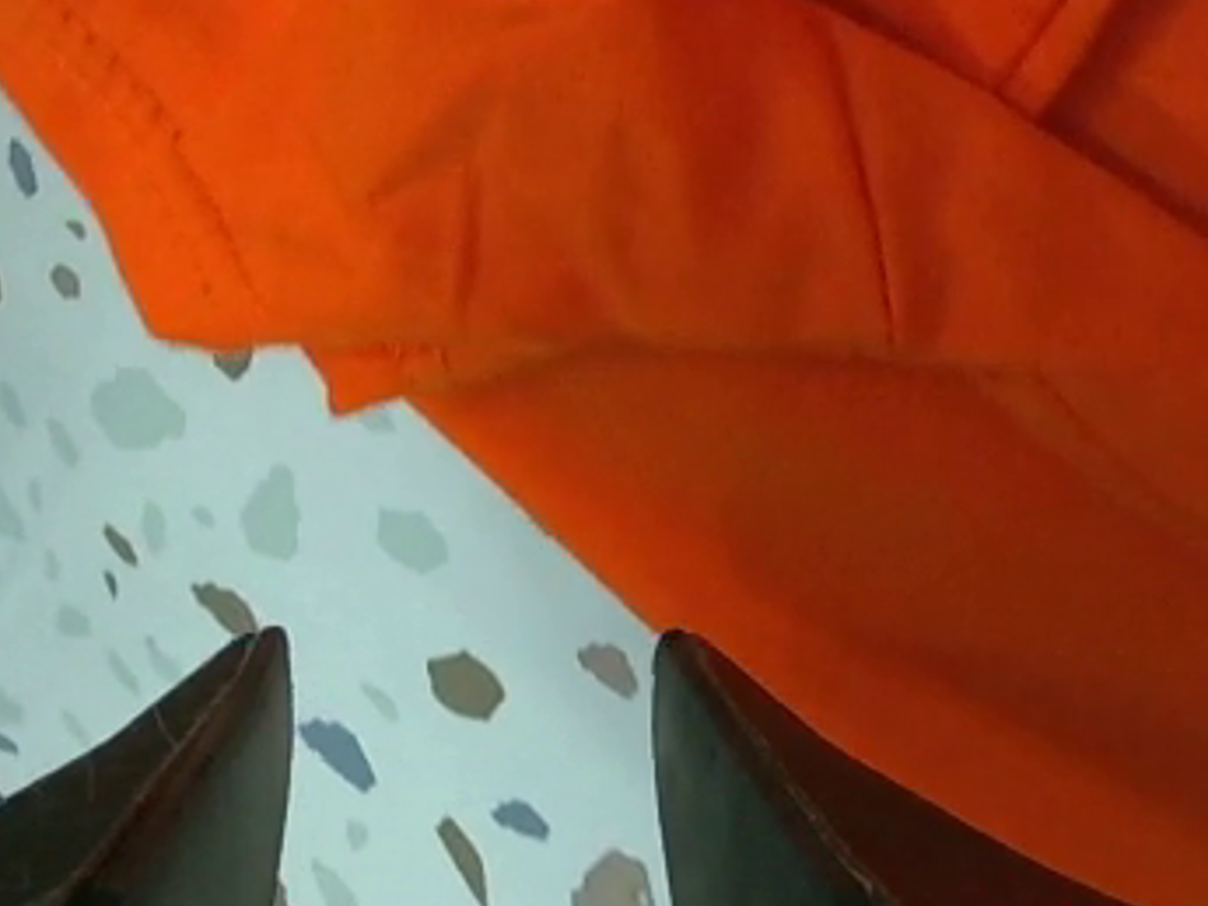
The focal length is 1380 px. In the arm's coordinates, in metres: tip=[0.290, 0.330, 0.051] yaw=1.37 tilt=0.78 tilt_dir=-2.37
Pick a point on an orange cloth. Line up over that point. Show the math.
Orange cloth: pixel (926, 120)
Going straight down, the gripper lands at: (632, 558)
Offset right in the image ≈ 0.035 m
Offset up in the image ≈ 0.060 m
Image right, in the arm's axes = (cos(yaw), sin(yaw)) = (cos(1.37), sin(1.37)) = (0.199, 0.980)
Image up, in the arm's axes = (-sin(yaw), cos(yaw)) = (-0.980, 0.199)
Move = offset right * image right + offset up * image up = 0.035 * (0.199, 0.980) + 0.060 * (-0.980, 0.199) = (-0.052, 0.046) m
New position = tip + move = (0.290, 0.330) + (-0.052, 0.046) = (0.238, 0.376) m
Distance to move = sqrt((-0.052)^2 + 0.046^2) = 0.069 m
Lined up to begin with (within 0.02 m)? 0.069 >= 0.02, so no
